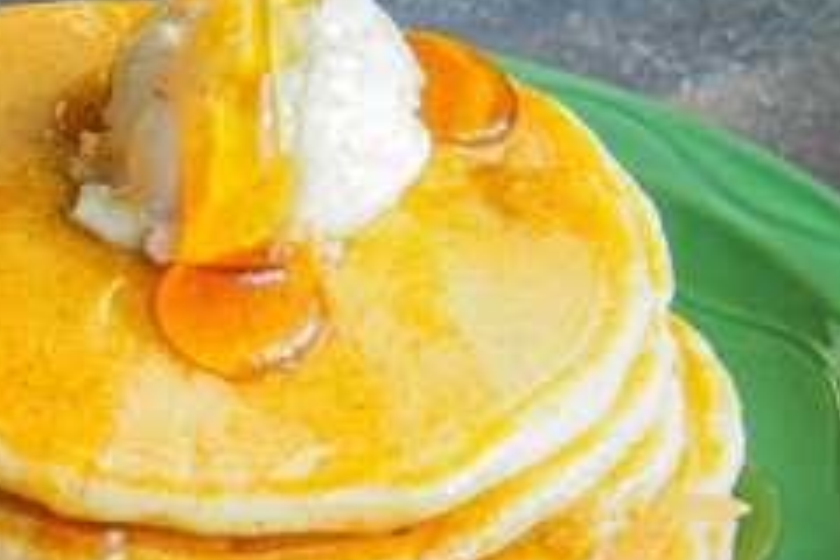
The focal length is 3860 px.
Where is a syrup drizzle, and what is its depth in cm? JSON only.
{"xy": [246, 127], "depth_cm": 52.7}
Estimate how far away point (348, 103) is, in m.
0.532
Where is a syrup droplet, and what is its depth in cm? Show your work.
Position in the image: (239, 313)
Edge pixels: (155, 316), (323, 313)
Apparent span = √((323 − 155)² + (316 − 313)²) = 168 px
Actual span ≈ 2.3 cm
Distance = focal length × actual span / apparent span = 3860 × 2.3 / 168 = 52.8 cm
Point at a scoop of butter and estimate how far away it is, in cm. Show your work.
Position in the image: (253, 117)
Edge pixels: (75, 218), (400, 33)
Apparent span = √((400 − 75)² + (218 − 33)²) = 374 px
Actual span ≈ 5.2 cm
Distance = focal length × actual span / apparent span = 3860 × 5.2 / 374 = 53.7 cm
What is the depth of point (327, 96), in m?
0.530
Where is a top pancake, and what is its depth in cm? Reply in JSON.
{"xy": [78, 330], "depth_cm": 52.0}
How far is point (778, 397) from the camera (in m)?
0.582
